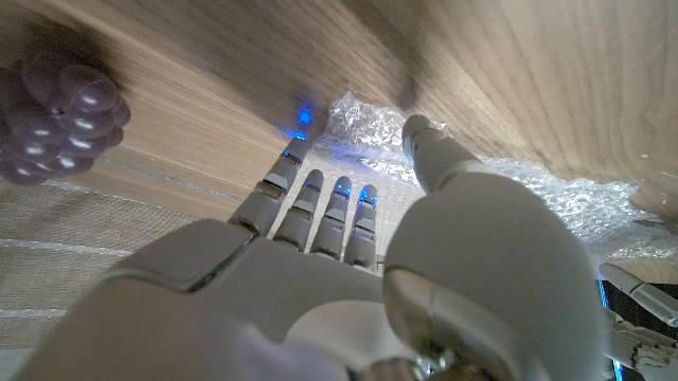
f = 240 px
Q1. Which object lies further away from the lens, point column 440, row 124 or point column 532, row 178? Use a full sentence.
A1. Comparing point column 532, row 178 and point column 440, row 124, the more distant object is point column 532, row 178.

Q2. Which is the far one, point column 216, row 124 or point column 168, row 250? Use a full sentence.
A2. Checking point column 216, row 124 against point column 168, row 250, the farther from the camera turns out to be point column 216, row 124.

Q3. How far back from the lens is the crinkled bubble wrap near column 371, row 126? Use a full sentence.
A3. The crinkled bubble wrap near column 371, row 126 appears at a camera distance of 151mm.

